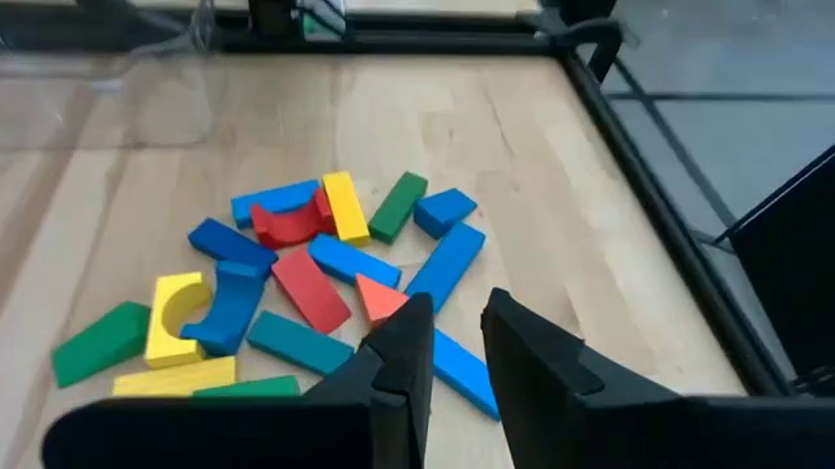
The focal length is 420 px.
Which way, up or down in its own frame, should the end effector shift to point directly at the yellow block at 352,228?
down
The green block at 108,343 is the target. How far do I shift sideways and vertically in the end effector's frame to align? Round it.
left 21 cm and down 11 cm
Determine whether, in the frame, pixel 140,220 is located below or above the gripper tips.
above
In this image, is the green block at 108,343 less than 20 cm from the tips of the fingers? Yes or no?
no
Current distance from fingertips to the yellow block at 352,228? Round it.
25 cm
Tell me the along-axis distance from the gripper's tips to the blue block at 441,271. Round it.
21 cm
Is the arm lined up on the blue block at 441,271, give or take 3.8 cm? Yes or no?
no
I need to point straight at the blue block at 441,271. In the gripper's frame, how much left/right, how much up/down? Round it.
right 1 cm and down 9 cm
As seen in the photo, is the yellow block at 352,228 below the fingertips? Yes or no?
no
